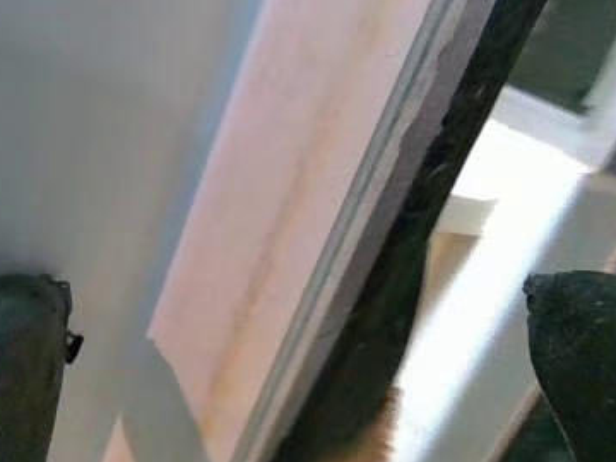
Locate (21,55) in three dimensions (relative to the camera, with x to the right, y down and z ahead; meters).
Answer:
(-0.033, -0.020, 0.077)

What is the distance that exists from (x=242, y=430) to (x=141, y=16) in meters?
0.084

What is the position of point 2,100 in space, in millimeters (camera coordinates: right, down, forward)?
(-35, -15, 77)

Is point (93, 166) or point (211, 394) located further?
point (211, 394)

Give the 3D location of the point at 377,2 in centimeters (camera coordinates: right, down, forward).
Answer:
(1.0, -3.5, 10.7)

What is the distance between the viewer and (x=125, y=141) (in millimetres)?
95

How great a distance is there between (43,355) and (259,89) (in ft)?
0.166

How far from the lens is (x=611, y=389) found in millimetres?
85

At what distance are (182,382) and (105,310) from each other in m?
0.026

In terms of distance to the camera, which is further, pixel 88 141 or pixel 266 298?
pixel 266 298

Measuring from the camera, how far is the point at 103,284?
106 mm

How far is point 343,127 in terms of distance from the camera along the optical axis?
11.5 cm

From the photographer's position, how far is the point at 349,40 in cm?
10.8

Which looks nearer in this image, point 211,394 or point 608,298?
point 608,298

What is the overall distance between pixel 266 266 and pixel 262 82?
0.108 ft

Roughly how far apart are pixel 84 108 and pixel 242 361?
0.061 m

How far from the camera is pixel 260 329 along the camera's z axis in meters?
0.128

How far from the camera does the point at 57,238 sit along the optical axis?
0.094 metres

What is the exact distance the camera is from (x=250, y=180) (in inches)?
4.44

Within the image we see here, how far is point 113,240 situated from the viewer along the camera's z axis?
10.3 cm
